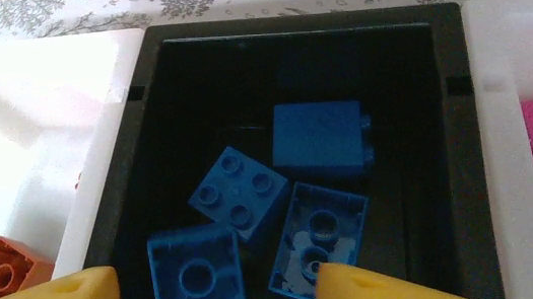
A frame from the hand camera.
> Tapping the white tray near [5, 120] on its left edge sends it which way, toward the centre or away from the centre of the image?
Toward the centre.
> Which side, left or right, should the arm veer to avoid clipping the white tray near [5, 120]?
Right.
> Is the statement 'the blue lego near [324, 225] is to the left of the gripper, as the camera sees it' true or false?
False.
